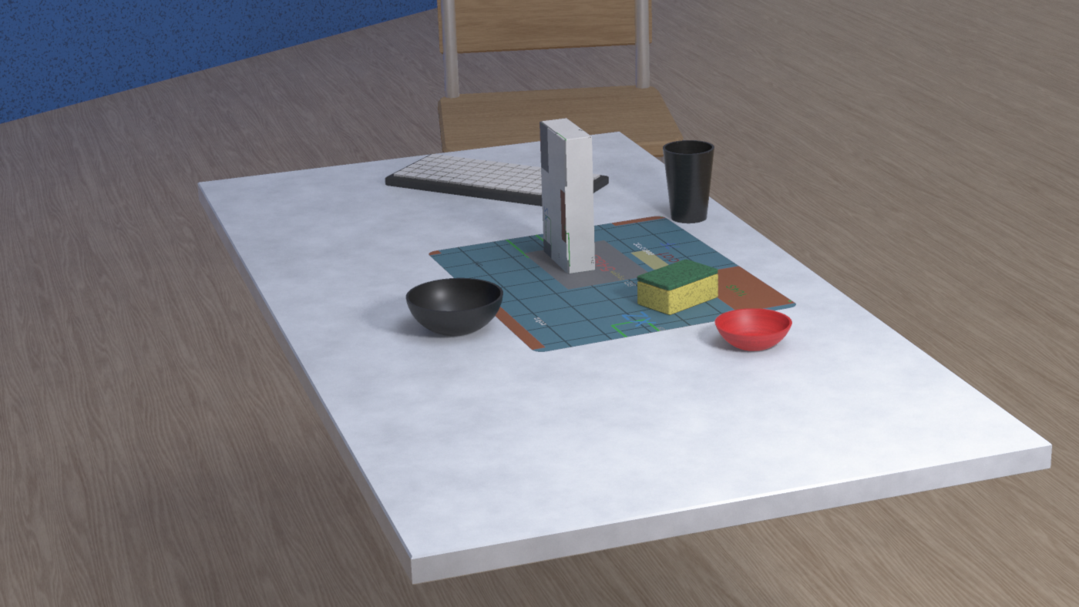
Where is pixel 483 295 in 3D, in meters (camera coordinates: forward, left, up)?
(2.394, 0.067, 0.010)

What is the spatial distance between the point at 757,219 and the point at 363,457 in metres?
2.69

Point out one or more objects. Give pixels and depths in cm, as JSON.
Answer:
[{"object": "sponge", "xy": [677, 286], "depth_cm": 237.9}, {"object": "box", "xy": [567, 195], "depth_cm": 249.6}]

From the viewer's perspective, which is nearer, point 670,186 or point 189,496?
point 670,186

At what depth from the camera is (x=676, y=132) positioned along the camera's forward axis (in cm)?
364.4

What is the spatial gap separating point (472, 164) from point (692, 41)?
11.368 ft

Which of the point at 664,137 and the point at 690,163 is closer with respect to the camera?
the point at 690,163

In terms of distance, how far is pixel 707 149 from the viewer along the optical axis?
271.1 cm

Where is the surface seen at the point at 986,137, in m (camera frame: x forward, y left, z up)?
(5.184, -1.164, 0.433)

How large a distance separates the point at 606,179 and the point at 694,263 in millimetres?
461

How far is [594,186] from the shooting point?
9.332 ft

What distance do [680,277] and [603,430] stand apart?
373 millimetres

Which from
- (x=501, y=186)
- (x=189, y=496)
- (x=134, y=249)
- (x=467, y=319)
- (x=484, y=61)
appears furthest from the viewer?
(x=484, y=61)

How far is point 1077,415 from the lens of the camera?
352.8 centimetres

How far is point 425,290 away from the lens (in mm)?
2393

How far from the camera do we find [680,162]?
2670 millimetres

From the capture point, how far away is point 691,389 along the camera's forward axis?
217.4 centimetres

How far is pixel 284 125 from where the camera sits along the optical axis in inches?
216.97
